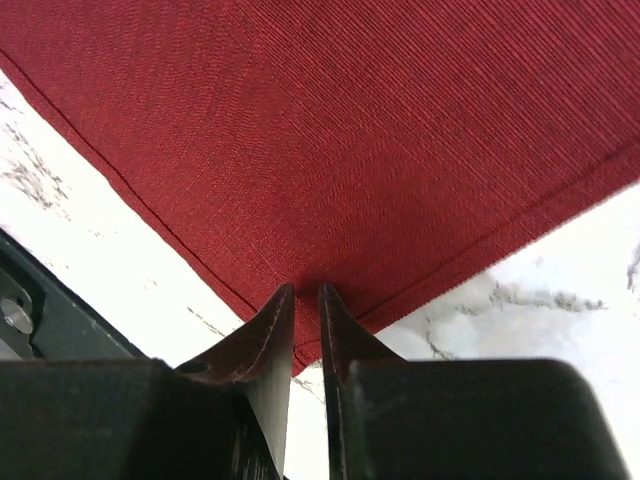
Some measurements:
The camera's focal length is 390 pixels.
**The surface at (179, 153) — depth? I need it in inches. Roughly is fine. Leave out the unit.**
6

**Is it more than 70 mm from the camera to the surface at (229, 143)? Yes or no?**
yes

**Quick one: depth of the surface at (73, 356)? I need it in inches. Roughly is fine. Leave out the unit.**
11

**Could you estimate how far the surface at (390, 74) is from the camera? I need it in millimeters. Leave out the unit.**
107

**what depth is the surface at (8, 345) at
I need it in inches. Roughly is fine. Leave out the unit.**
13

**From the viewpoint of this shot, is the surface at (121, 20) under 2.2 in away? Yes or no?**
no

